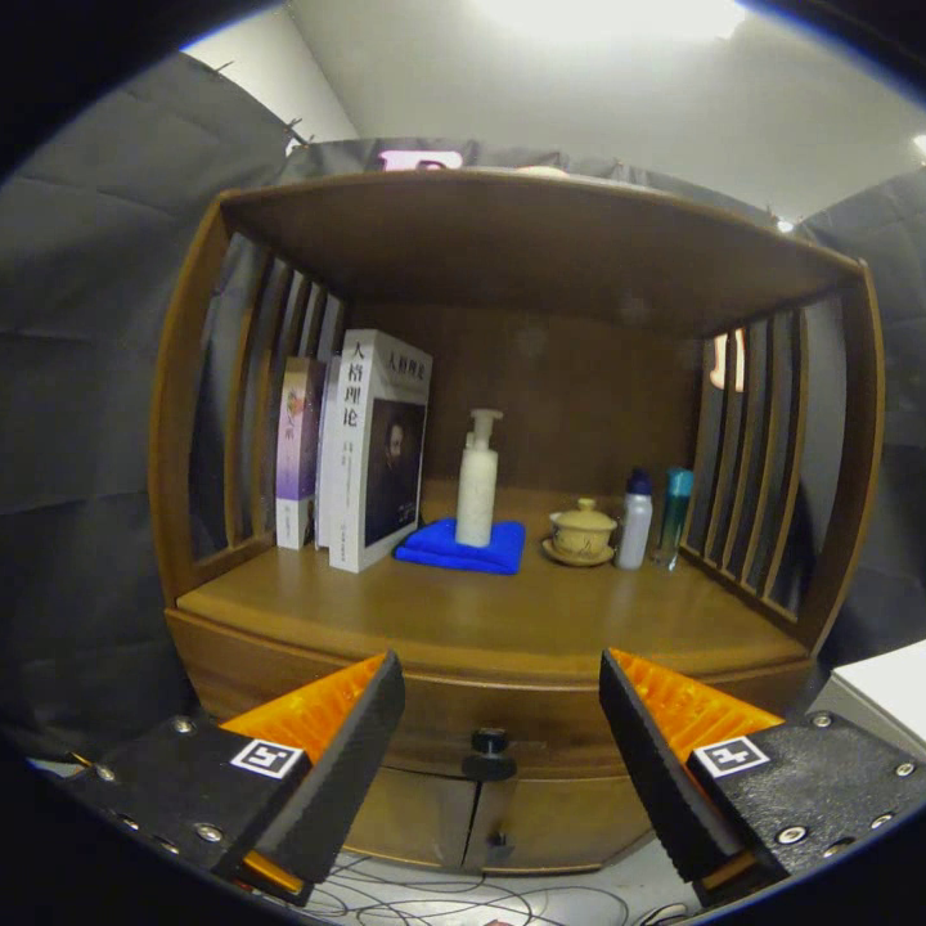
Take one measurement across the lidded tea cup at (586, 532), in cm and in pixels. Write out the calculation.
Actual size ≈ 7.4 cm
Edges: (549, 529), (612, 535)
Size in pixels = √((612 − 549)² + (535 − 529)²) = 63 px
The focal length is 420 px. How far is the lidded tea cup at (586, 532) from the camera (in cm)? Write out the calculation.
Distance = focal length × actual size ÷ size in pixels = 420 × 7.4 ÷ 63 = 49.3 cm
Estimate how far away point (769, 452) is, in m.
0.371
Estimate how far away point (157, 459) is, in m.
0.229
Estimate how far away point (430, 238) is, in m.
0.316
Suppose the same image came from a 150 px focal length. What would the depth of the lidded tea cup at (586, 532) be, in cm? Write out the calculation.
Distance = focal length × actual size ÷ size in pixels = 150 × 7.4 ÷ 63 = 17.6 cm
